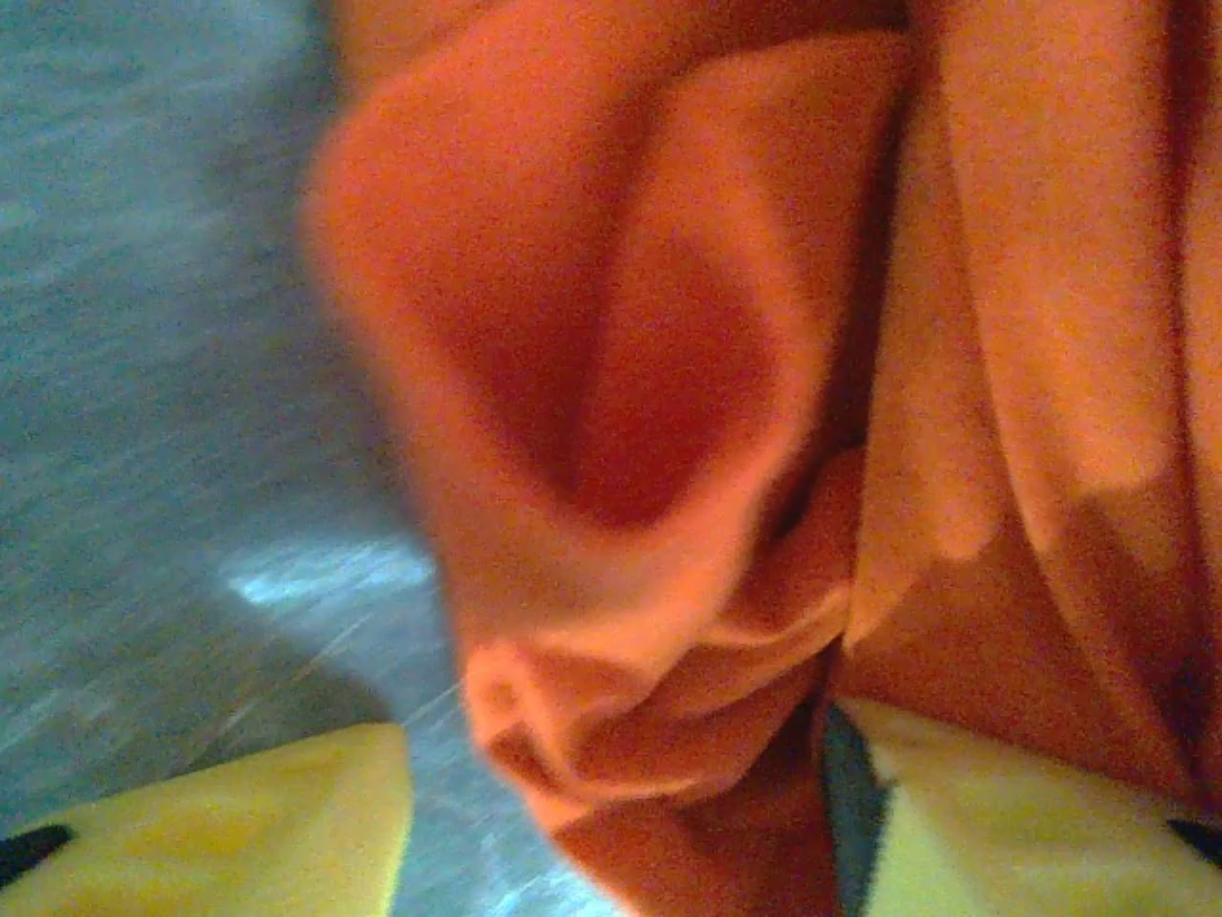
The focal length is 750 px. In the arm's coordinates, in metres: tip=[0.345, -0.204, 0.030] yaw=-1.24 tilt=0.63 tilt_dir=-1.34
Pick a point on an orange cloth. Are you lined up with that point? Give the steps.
Orange cloth: at (631, 276)
Going straight down, the gripper lands at: (611, 738)
Offset right in the picture ≈ 0.007 m
Offset up in the picture ≈ 0.056 m
Picture right, in the arm's axes = (cos(yaw), sin(yaw)) = (cos(-1.24), sin(-1.24)) = (0.325, -0.946)
Picture up, in the arm's axes = (-sin(yaw), cos(yaw)) = (0.946, 0.325)
Move = offset right * picture right + offset up * picture up = 0.007 * (0.325, -0.946) + 0.056 * (0.946, 0.325) = (0.055, 0.012) m
Goal = tip + move = (0.345, -0.204) + (0.055, 0.012) = (0.400, -0.192) m
Length of the move = sqrt(0.055^2 + 0.012^2) = 0.056 m
Lined up (within 0.02 m)? 0.056 >= 0.02, so no
